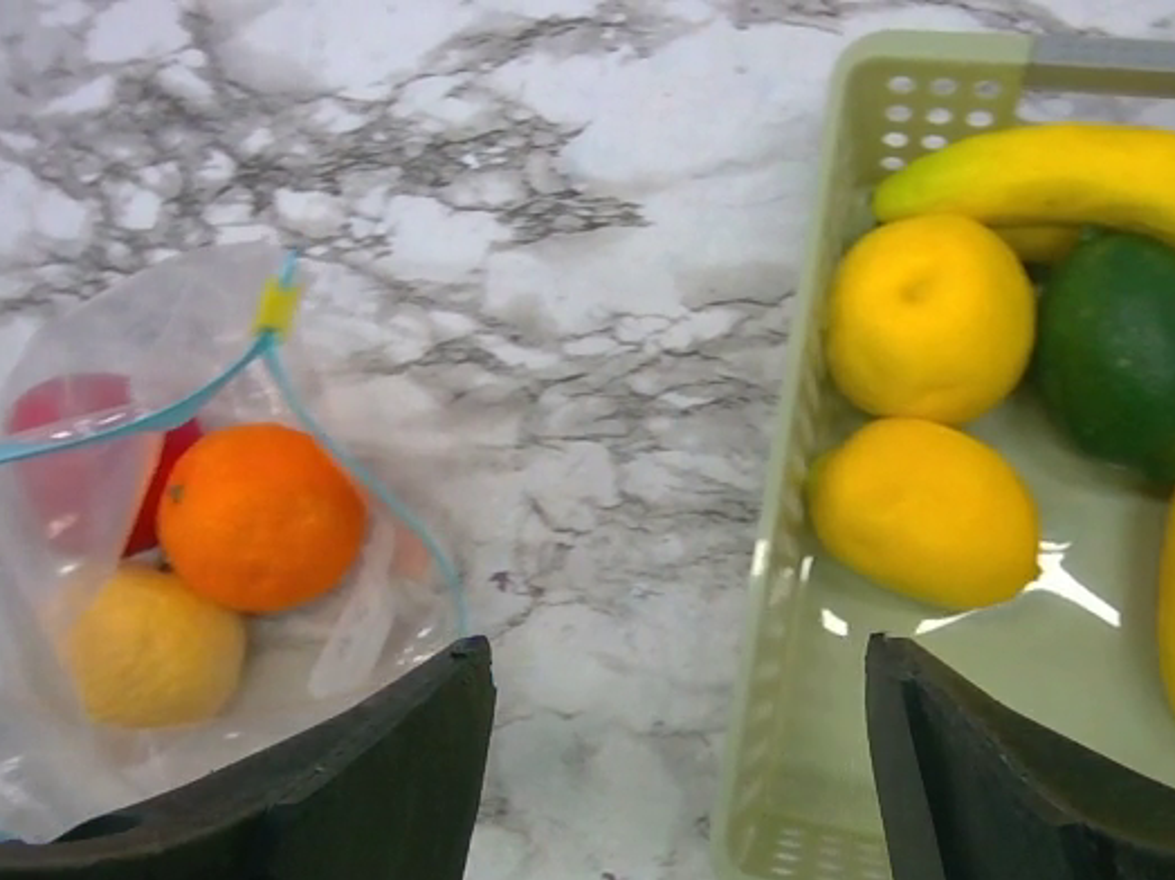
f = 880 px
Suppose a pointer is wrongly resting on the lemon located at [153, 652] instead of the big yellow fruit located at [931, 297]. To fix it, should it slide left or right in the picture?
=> right
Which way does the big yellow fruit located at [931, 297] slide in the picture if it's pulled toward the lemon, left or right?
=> left
